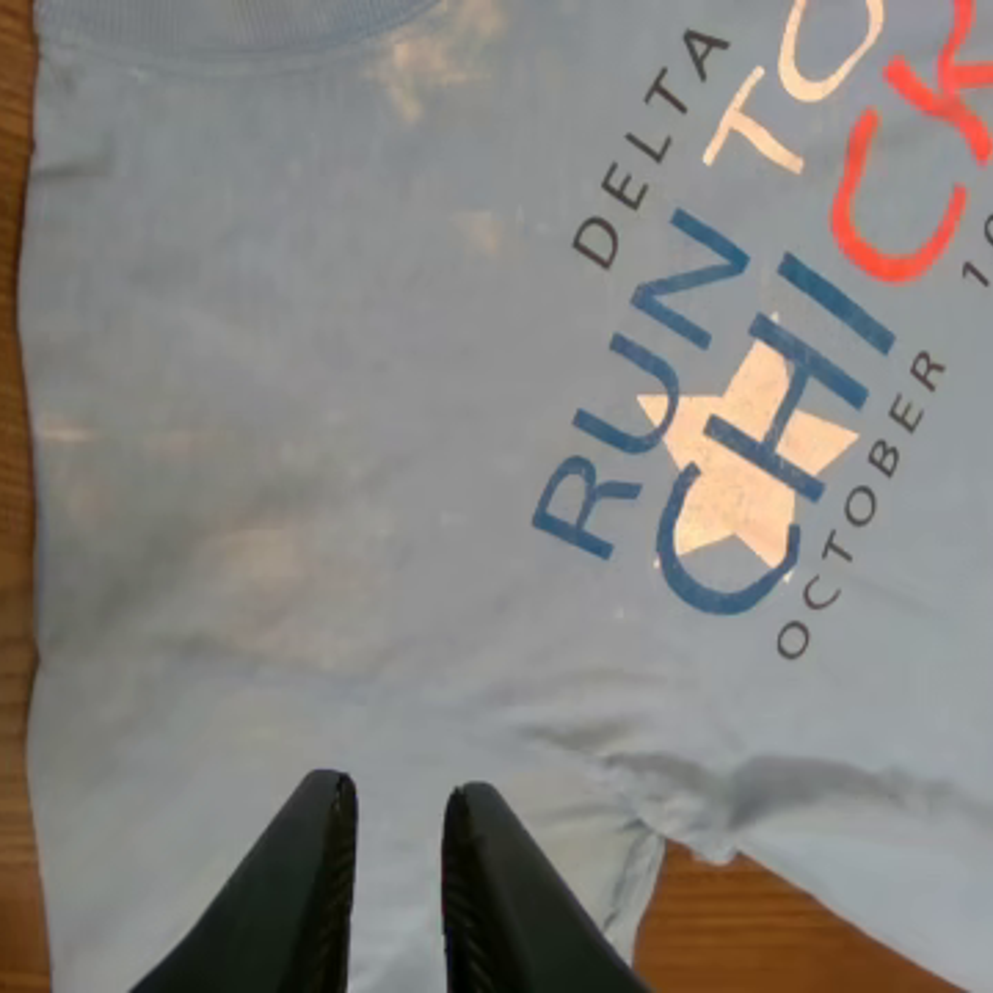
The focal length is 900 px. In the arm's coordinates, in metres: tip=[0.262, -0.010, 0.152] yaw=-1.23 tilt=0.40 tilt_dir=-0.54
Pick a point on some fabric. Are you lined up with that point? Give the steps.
Fabric: at (657, 354)
Where the gripper would land: (222, 504)
Offset right in the image ≈ 0.134 m
Offset up in the image ≈ 0.040 m
Image right, in the arm's axes = (cos(yaw), sin(yaw)) = (cos(-1.23), sin(-1.23)) = (0.334, -0.942)
Image up, in the arm's axes = (-sin(yaw), cos(yaw)) = (0.942, 0.334)
Move = offset right * image right + offset up * image up = 0.134 * (0.334, -0.942) + 0.040 * (0.942, 0.334) = (0.082, -0.113) m
Target = tip + move = (0.262, -0.010) + (0.082, -0.113) = (0.344, -0.123) m
Distance to move = sqrt(0.082^2 + (-0.113)^2) = 0.140 m
Lined up (within 0.02 m)? 0.140 >= 0.02, so no
